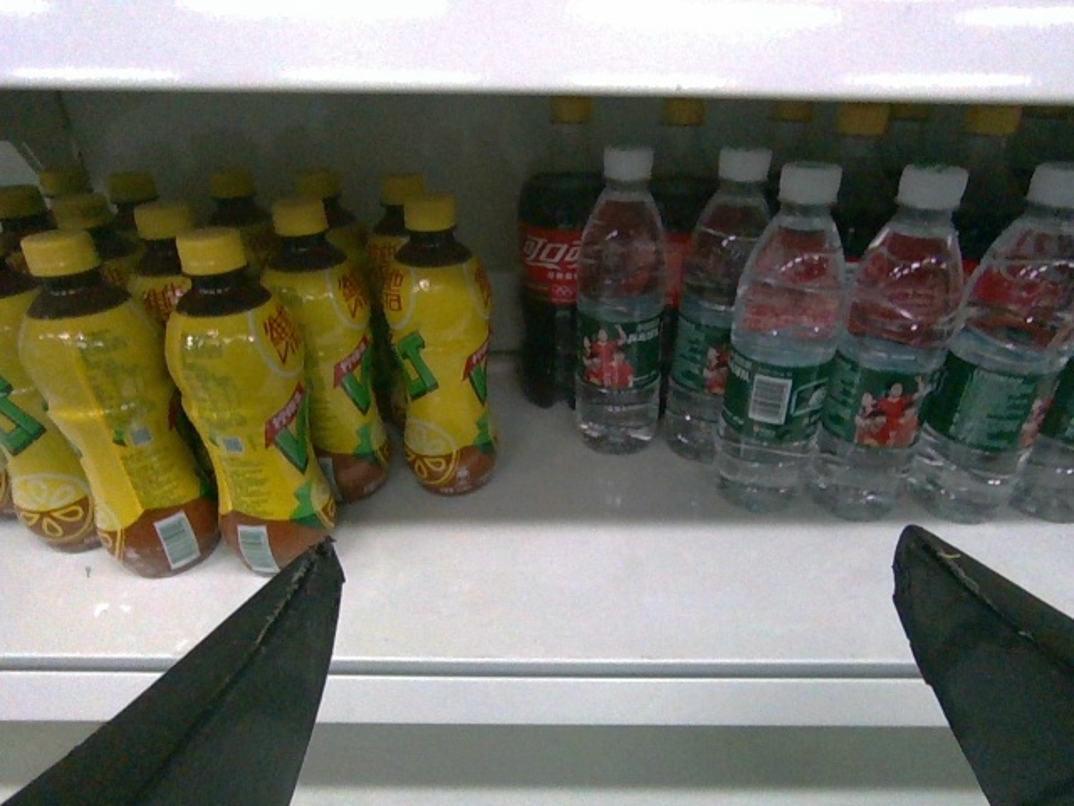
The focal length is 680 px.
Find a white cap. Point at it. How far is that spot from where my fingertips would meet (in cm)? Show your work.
Where the fingertips would meet: pixel (611, 573), depth ≈ 10.0 cm
White cap: pixel (927, 185), depth ≈ 35.5 cm
Forward = object depth - fingertip depth = 35.5 - 10.0 = 25.5 cm
Right of the fingertips ≈ 18.9 cm
Down from the fingertips ≈ -14.7 cm
Straight-line distance = sqrt(forward^2 + right^2 + down^2) = sqrt(25.5^2 + 18.9^2 + (-14.7)^2) = 35.0 cm
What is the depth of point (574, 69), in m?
0.200
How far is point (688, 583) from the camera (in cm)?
40.7
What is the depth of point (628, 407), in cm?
49.9
